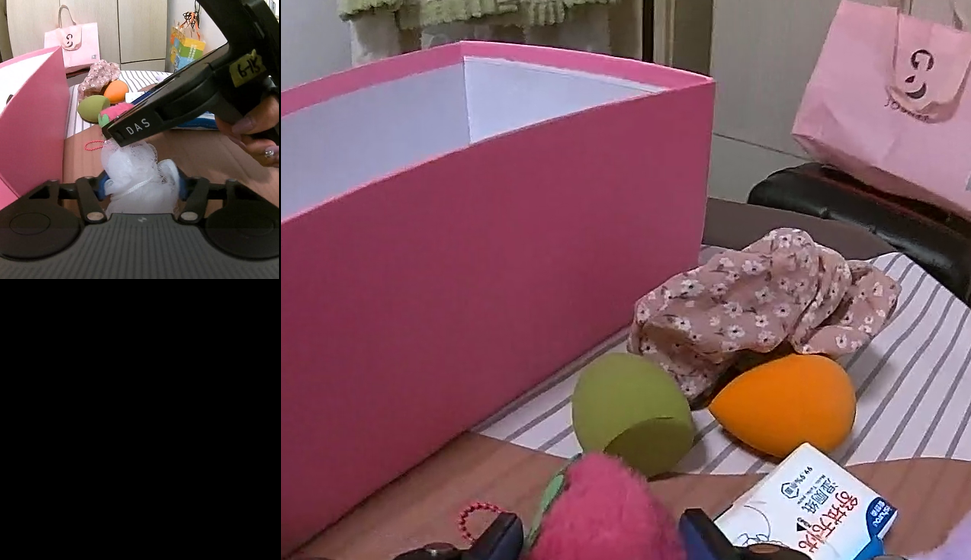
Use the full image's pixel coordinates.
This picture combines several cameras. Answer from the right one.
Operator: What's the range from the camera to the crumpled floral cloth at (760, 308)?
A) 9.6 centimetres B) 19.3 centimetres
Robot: B) 19.3 centimetres
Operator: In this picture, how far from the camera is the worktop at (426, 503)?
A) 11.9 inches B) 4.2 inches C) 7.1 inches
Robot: C) 7.1 inches
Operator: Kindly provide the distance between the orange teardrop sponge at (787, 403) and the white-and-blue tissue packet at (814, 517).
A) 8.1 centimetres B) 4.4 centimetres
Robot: B) 4.4 centimetres
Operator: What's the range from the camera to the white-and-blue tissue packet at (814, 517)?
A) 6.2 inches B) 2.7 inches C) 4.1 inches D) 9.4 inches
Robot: A) 6.2 inches
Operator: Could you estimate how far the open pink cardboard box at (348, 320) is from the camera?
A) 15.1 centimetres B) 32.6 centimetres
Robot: A) 15.1 centimetres
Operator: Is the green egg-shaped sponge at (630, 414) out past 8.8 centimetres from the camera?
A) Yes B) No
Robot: A) Yes
